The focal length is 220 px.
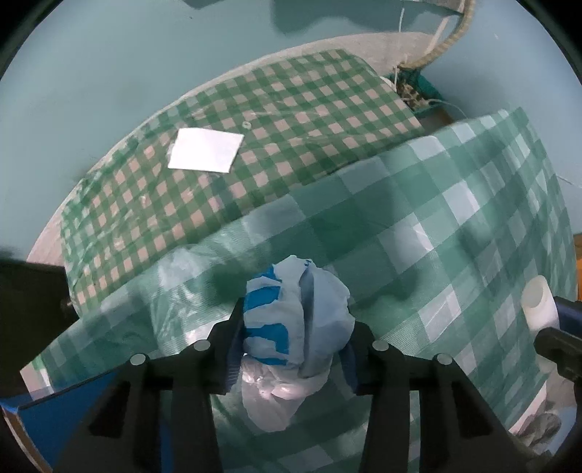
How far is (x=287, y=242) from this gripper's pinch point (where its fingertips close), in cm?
3.7

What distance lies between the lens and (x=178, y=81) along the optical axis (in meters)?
0.417

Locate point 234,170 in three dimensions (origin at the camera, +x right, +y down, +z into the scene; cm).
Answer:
(-13.0, -17.2, 48.7)

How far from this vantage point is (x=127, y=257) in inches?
18.81

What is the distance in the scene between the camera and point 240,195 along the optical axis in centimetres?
48.0

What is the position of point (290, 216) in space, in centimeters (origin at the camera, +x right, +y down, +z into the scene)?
(0.1, -1.8, 14.1)

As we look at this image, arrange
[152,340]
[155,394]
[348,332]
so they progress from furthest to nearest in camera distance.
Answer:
[152,340] → [348,332] → [155,394]

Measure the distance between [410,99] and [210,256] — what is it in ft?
4.036

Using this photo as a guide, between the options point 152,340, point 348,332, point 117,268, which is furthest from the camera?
point 117,268

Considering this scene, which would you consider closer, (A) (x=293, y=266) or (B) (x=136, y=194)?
(A) (x=293, y=266)

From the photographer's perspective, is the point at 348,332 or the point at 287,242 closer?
the point at 348,332

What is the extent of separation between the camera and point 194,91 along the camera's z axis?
0.478 metres

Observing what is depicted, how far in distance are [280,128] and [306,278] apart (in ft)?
1.726

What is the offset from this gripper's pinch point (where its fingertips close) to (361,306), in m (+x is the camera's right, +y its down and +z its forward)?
(0.046, 0.005, 0.004)

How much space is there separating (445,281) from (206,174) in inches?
20.14

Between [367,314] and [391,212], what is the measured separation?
7.1 centimetres

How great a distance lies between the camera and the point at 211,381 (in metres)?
0.066

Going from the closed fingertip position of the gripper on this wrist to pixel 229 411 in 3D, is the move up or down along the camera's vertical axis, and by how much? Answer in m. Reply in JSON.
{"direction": "down", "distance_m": 0.084}

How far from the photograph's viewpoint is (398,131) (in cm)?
50.9

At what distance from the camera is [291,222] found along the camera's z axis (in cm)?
14.1

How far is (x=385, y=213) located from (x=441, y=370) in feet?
0.357

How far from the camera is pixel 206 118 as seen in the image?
0.494m

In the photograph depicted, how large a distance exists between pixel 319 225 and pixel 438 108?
1313 millimetres

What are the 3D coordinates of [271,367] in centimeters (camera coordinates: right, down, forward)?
(-0.8, 5.2, 8.4)

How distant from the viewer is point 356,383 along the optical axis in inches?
2.69

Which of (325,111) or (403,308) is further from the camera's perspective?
(325,111)

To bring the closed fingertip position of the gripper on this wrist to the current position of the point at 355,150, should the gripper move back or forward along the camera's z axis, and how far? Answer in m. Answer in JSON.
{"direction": "forward", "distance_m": 0.372}
